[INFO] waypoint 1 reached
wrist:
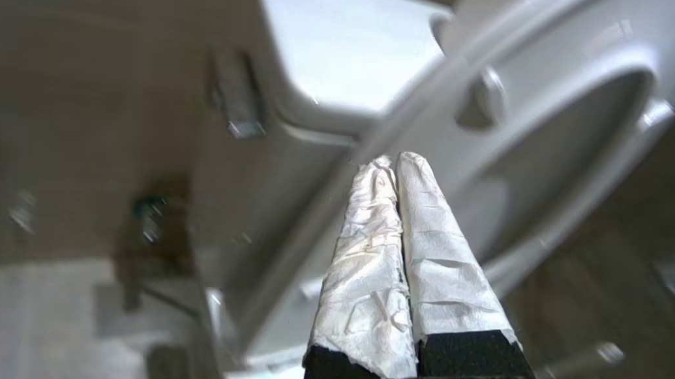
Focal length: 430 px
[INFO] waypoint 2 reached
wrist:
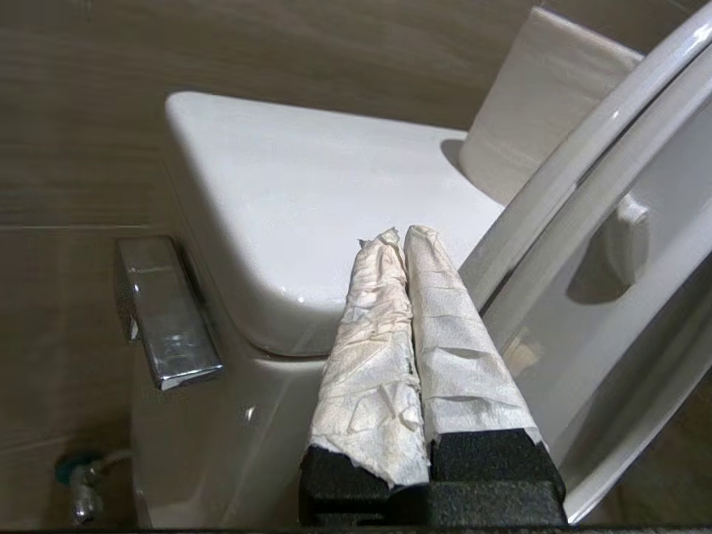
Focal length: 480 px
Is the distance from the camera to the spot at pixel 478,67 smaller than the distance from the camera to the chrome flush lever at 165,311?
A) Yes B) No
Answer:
B) No
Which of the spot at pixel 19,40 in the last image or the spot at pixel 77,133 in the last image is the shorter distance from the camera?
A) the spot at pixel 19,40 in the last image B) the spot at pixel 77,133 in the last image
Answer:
A) the spot at pixel 19,40 in the last image
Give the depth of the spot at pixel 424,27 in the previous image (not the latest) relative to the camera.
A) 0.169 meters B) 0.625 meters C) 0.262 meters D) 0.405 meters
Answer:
D) 0.405 meters
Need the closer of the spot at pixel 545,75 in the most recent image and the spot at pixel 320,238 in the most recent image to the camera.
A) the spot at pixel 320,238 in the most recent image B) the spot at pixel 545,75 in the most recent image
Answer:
A) the spot at pixel 320,238 in the most recent image
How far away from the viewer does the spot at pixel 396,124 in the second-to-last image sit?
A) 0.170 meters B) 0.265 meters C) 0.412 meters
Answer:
B) 0.265 meters
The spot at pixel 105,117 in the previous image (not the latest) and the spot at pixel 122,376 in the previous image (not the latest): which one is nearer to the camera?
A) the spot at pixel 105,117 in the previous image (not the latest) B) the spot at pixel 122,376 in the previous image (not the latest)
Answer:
A) the spot at pixel 105,117 in the previous image (not the latest)
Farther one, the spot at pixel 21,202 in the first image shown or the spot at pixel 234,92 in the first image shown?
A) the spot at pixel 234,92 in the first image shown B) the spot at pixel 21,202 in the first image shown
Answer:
B) the spot at pixel 21,202 in the first image shown
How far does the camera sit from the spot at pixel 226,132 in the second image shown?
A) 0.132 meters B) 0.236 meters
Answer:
B) 0.236 meters
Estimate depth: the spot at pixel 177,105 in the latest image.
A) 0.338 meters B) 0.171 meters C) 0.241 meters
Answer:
C) 0.241 meters
